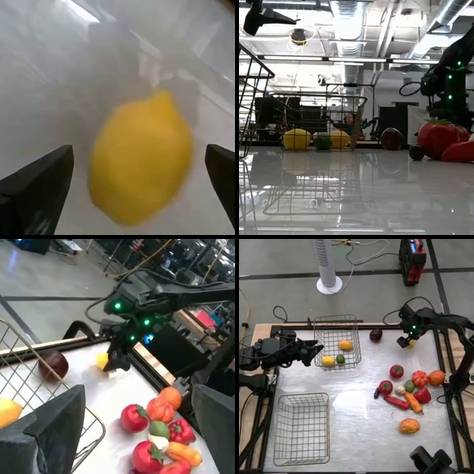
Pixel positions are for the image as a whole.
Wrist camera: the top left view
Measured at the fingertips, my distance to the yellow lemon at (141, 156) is 0.3 centimetres.
